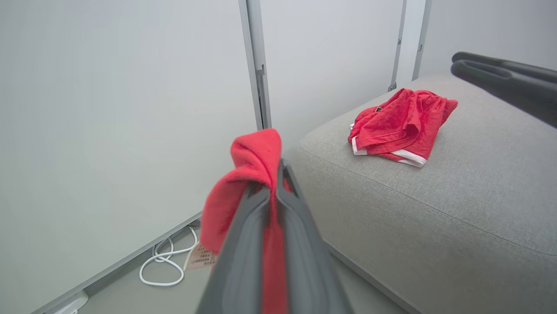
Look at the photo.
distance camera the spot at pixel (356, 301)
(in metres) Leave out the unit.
0.518
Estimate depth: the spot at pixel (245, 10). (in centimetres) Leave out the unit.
62.5
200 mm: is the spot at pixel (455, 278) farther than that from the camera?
Yep
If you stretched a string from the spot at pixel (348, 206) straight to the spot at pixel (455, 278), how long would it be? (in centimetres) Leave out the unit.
19.7
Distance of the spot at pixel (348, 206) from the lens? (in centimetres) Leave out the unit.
44.1
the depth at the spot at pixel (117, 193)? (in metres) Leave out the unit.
0.545
